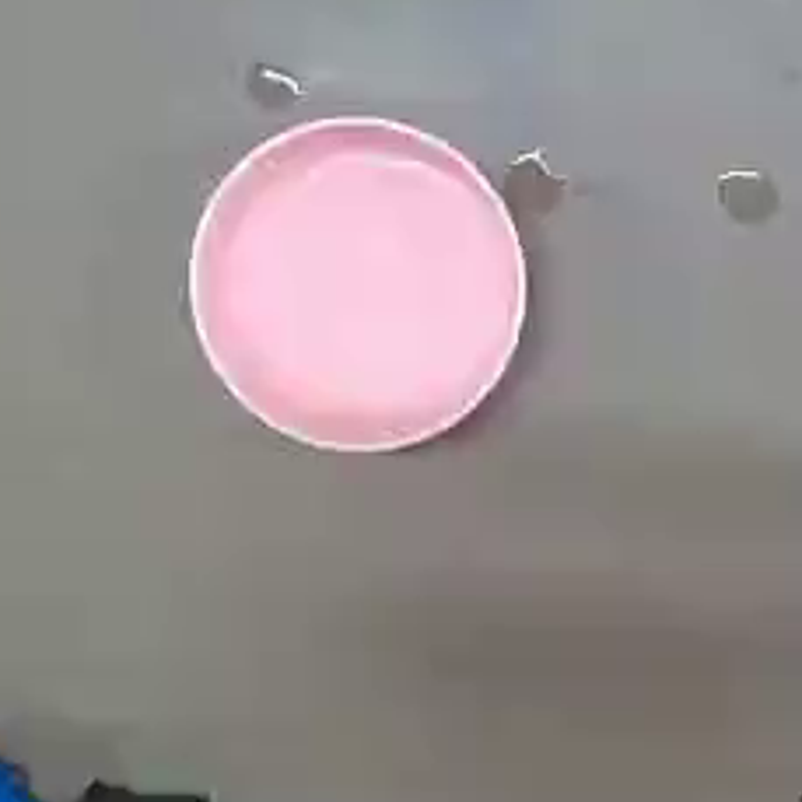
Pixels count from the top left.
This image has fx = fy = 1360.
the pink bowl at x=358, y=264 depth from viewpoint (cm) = 57
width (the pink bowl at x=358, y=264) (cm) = 13
